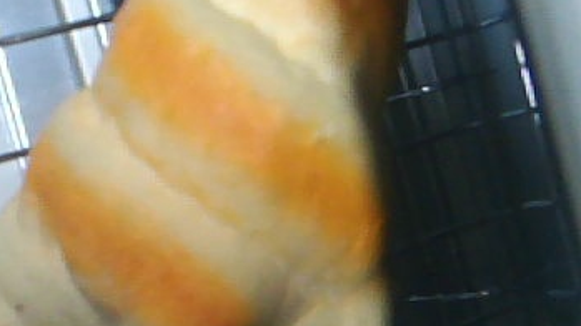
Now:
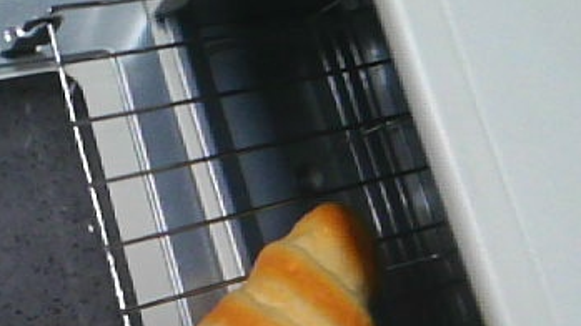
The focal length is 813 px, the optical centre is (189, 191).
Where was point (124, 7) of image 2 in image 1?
out of view
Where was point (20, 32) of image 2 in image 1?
out of view
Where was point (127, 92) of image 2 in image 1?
out of view
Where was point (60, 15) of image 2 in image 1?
out of view
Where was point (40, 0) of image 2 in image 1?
out of view
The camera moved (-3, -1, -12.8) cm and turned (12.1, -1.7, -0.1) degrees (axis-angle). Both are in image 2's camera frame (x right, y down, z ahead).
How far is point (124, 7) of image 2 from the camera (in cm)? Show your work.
Same point in image 1: out of view, so can't triangulate
Estimated depth ≈ 34.0 cm
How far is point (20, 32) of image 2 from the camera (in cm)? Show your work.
Same point in image 1: out of view, so can't triangulate
Estimated depth ≈ 32.2 cm
